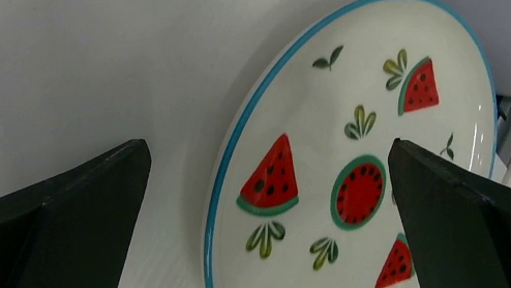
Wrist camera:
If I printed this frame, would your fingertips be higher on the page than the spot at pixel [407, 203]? Yes.
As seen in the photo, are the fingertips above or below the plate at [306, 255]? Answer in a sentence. The fingertips appear above the plate at [306, 255] in the photo.
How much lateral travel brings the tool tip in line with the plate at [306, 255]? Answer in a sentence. The lateral move that lines the hand up with the plate is 21 mm to the right.
